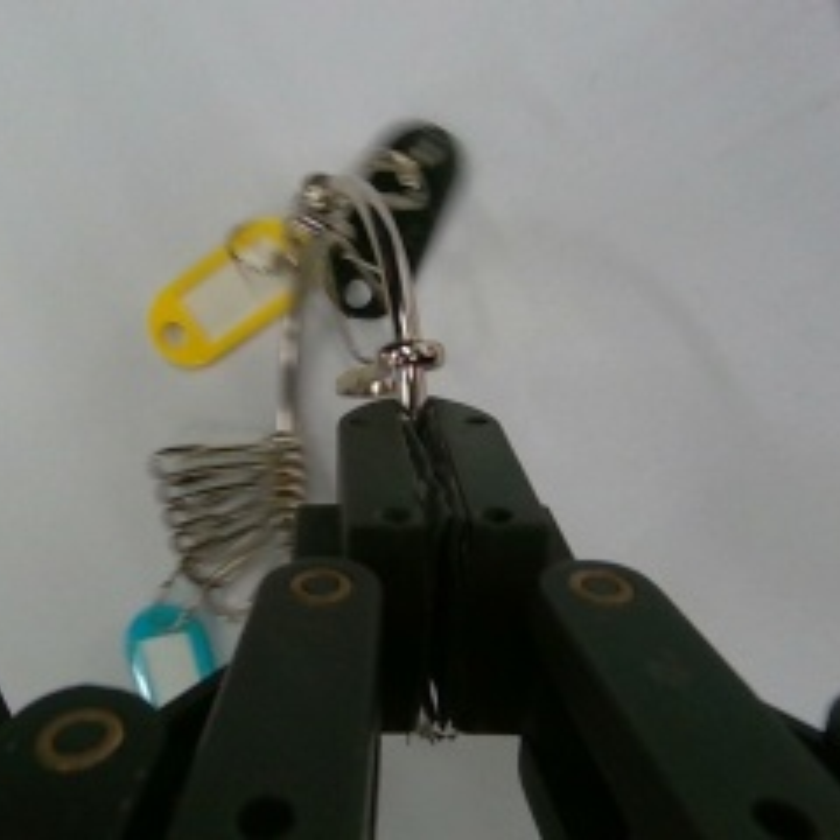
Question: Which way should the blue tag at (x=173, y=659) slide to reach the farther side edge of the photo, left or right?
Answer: Right

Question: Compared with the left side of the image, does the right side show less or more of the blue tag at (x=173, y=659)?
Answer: Less

